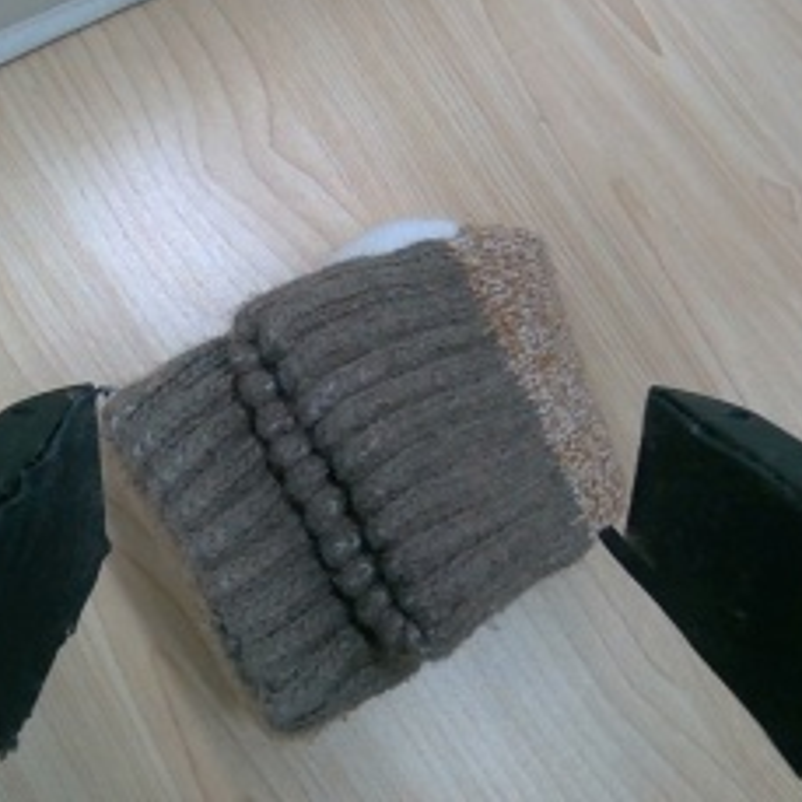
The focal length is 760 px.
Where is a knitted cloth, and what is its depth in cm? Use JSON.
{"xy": [365, 450], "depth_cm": 15.4}
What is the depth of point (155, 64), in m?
0.265
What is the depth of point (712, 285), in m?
0.278
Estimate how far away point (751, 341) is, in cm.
27.5
